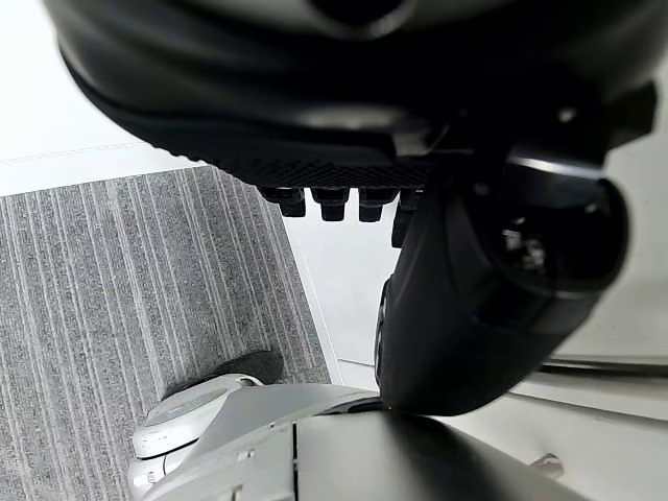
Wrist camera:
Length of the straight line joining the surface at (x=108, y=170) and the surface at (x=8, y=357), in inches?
13
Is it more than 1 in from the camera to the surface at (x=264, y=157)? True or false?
True.
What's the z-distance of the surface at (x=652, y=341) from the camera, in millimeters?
94
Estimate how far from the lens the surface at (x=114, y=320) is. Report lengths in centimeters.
53
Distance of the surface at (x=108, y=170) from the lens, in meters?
0.53
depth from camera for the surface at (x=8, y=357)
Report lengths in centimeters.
48
